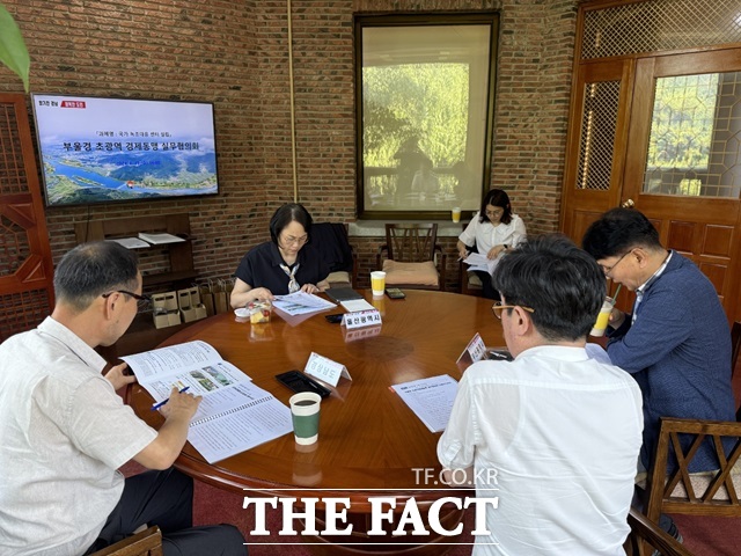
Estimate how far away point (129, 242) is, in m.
3.951
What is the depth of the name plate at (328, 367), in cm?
161.2
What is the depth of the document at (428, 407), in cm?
150.5
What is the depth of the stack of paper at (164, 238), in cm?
408.6
